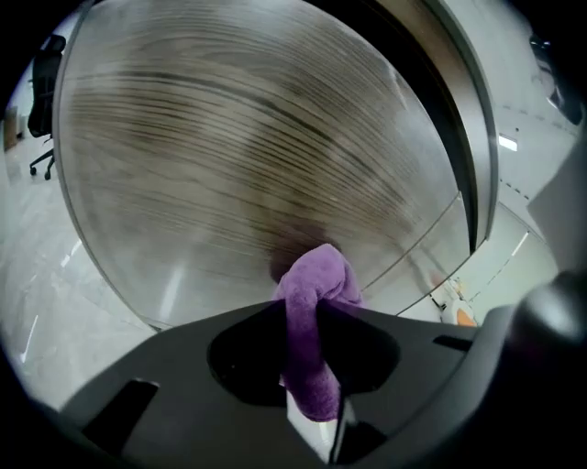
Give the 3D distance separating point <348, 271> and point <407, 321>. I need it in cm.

around 5.9 centimeters

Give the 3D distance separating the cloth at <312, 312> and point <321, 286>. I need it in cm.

around 2.0 centimeters

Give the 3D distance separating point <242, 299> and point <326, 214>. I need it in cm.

around 11.9 centimeters

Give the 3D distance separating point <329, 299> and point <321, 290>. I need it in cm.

around 1.0 centimeters

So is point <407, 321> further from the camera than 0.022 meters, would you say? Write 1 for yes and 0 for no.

1

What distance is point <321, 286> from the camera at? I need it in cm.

around 9.4 centimeters

